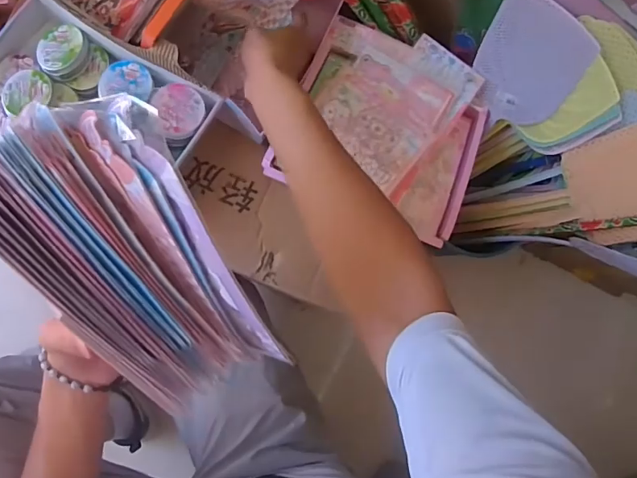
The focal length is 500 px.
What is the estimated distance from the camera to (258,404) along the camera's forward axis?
59.0cm

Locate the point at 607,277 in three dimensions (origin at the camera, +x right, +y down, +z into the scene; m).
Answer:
(0.699, 0.124, 1.051)

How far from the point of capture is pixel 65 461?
0.361 metres

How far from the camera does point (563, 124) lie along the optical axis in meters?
0.615

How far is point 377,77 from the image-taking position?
0.620 m

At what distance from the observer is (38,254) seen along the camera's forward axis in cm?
24.6

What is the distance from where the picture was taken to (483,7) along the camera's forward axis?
57.4cm

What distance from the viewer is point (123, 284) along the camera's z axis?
0.275 meters

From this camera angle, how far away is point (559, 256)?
1.072 metres

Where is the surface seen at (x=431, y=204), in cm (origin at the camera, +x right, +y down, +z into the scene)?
(15.0, -4.1, 64.3)

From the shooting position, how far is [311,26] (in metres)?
0.585

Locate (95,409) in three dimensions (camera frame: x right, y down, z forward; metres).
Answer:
(-0.187, 0.159, 0.390)
